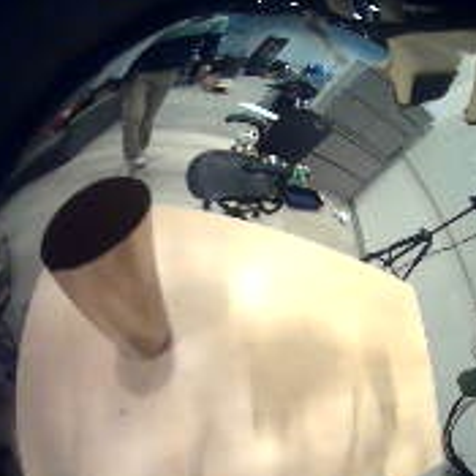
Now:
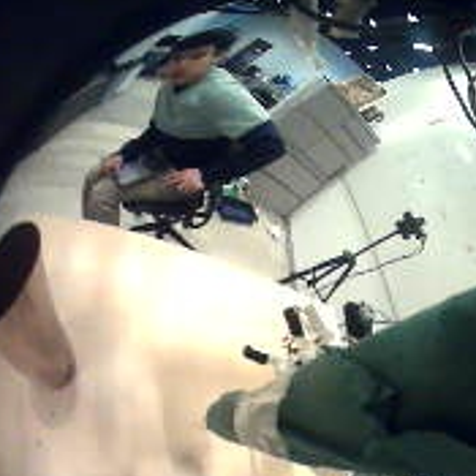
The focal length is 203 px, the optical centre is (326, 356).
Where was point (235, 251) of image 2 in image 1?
[306, 237]
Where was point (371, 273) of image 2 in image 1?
[447, 251]
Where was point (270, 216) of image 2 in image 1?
[335, 200]
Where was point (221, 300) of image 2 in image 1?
[314, 277]
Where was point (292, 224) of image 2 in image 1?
[358, 207]
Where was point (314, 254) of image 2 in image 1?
[384, 235]
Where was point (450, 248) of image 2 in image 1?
out of view
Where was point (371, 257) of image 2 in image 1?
[447, 234]
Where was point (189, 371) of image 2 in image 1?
[289, 343]
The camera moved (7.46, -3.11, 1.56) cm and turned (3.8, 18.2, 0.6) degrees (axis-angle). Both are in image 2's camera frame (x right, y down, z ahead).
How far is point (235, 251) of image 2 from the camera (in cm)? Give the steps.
Same point in image 1: (306, 237)
Lens distortion: too large to triangulate
Estimated depth ≈ 138.3 cm
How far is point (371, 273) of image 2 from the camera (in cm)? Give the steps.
Same point in image 1: (447, 251)
Lens distortion: too large to triangulate
Estimated depth ≈ 134.3 cm
